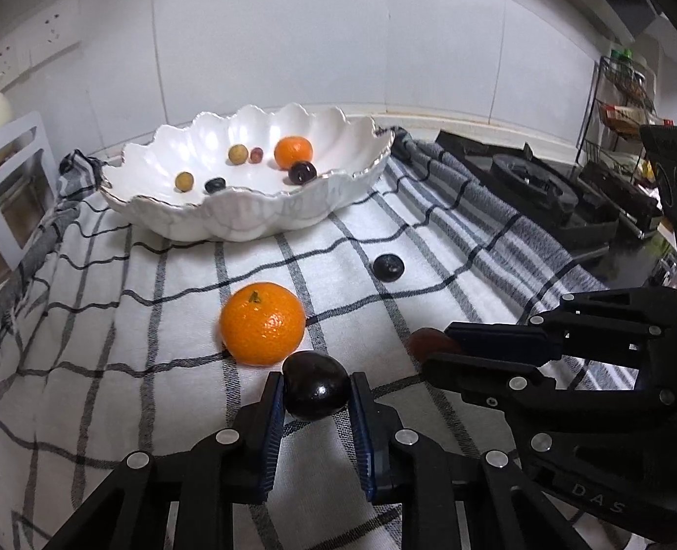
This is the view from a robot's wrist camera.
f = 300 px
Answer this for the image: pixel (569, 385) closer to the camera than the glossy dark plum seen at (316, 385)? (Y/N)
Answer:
N
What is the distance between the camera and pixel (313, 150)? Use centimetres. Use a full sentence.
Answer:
The distance from the camera to pixel (313, 150) is 36 centimetres.
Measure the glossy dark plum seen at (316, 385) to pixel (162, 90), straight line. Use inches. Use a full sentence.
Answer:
A string stretched from the glossy dark plum seen at (316, 385) to pixel (162, 90) would measure 17 inches.
